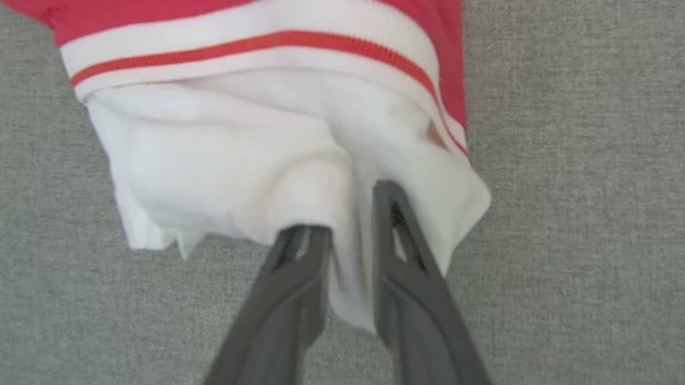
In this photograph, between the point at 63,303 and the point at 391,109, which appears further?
the point at 63,303

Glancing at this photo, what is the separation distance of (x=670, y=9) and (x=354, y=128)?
100mm

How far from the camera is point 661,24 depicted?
0.135 metres

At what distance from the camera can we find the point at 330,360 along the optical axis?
16.0 cm

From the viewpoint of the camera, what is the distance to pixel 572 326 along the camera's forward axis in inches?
5.81

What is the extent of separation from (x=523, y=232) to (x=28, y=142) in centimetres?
16.0

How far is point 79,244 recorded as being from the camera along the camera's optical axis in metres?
0.172

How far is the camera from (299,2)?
0.378 ft

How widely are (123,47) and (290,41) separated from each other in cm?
4.9

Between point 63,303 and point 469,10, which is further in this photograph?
point 63,303

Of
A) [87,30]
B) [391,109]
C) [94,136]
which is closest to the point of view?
[391,109]

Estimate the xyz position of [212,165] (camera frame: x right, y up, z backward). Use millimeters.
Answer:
(-29, 6, -112)

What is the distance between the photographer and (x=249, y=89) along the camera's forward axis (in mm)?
119

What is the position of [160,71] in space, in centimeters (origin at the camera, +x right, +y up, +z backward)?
(-4.6, 3.0, -12.6)

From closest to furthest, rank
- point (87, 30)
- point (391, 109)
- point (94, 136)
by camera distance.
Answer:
point (391, 109) < point (87, 30) < point (94, 136)

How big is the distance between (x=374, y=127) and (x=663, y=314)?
10.0 centimetres

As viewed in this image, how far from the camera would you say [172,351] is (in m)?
0.171

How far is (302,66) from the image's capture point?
114 millimetres

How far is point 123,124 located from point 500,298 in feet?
0.376

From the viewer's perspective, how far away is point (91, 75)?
133 mm

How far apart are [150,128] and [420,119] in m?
0.064

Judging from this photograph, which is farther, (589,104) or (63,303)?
(63,303)

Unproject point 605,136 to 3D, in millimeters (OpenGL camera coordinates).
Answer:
(75, 16, -142)
